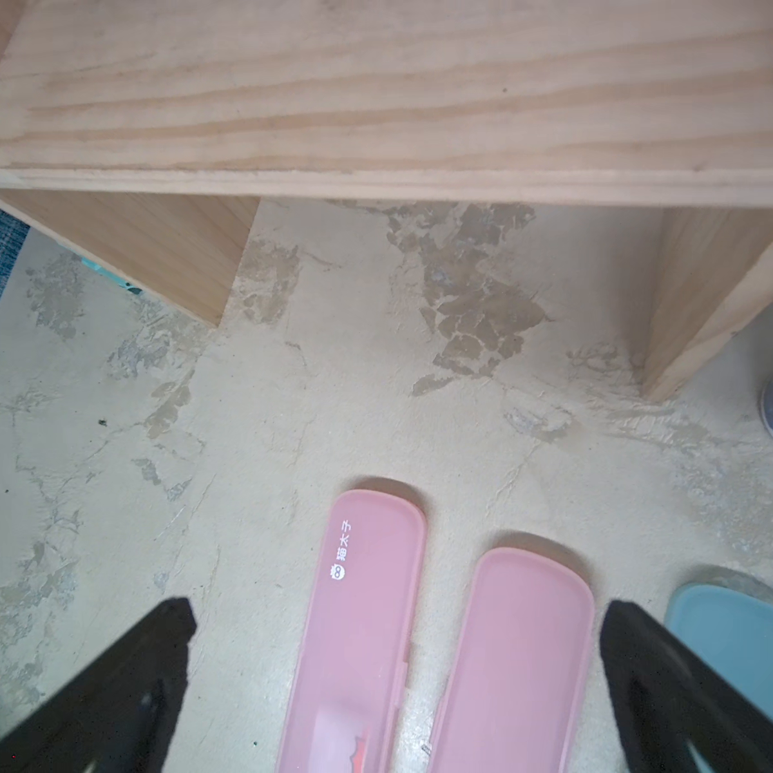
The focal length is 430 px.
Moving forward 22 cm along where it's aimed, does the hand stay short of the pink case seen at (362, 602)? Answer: no
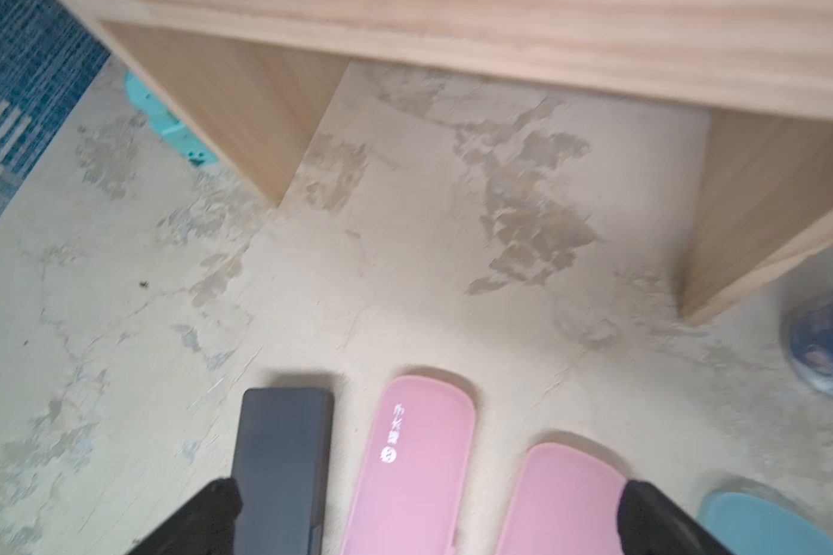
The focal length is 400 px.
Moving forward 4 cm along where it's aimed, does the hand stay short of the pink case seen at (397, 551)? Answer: yes
